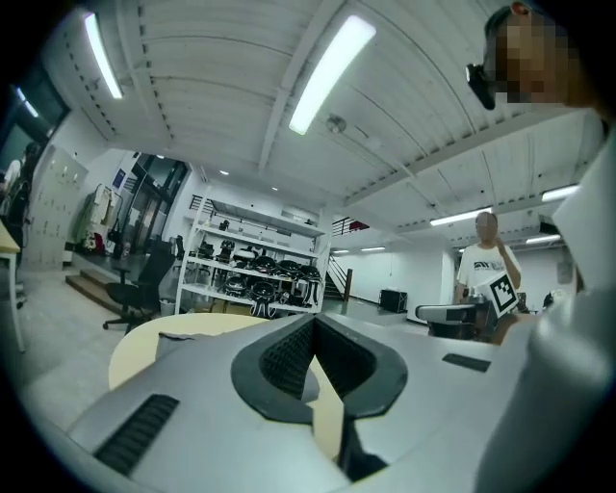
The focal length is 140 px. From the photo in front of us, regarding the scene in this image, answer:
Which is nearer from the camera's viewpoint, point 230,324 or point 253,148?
point 230,324

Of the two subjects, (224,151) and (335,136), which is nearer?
(335,136)

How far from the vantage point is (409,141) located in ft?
4.418

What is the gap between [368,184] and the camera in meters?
2.415

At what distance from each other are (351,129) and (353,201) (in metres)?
1.534

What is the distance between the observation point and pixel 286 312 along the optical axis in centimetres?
220.9

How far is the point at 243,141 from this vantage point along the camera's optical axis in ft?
6.084

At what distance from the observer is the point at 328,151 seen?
74.21 inches

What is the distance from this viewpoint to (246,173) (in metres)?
2.372

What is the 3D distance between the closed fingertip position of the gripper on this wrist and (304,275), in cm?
201.2

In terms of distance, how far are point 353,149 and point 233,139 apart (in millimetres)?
1833

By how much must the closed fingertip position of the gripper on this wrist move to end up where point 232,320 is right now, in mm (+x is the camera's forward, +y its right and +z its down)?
(719, -522, 444)

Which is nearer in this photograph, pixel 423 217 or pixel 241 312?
pixel 241 312

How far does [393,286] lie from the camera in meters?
4.679

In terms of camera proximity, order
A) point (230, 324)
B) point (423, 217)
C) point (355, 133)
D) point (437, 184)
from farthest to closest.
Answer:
point (423, 217) → point (437, 184) → point (355, 133) → point (230, 324)

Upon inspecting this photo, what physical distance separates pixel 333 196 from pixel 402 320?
429.4 centimetres

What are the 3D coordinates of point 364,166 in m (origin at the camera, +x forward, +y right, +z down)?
(2.007, 0.834, -1.222)

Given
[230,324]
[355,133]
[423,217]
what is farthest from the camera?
[423,217]

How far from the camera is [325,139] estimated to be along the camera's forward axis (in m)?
1.671

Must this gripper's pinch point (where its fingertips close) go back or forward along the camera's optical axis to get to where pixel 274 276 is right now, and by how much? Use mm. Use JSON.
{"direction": "forward", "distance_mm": 1796}

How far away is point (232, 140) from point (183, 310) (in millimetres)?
2758

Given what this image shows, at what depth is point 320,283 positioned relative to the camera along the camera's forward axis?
7.018 ft

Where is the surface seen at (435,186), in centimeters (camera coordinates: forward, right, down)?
(190.2, 211.5, -99.4)

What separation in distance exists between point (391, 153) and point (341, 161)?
74.2 cm

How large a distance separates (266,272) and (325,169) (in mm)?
1903

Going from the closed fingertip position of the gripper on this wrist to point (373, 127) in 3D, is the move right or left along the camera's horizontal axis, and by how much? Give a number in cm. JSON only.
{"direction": "right", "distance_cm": 73.3}

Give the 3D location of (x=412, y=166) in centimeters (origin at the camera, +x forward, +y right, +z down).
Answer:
(165.8, 144.7, -112.2)
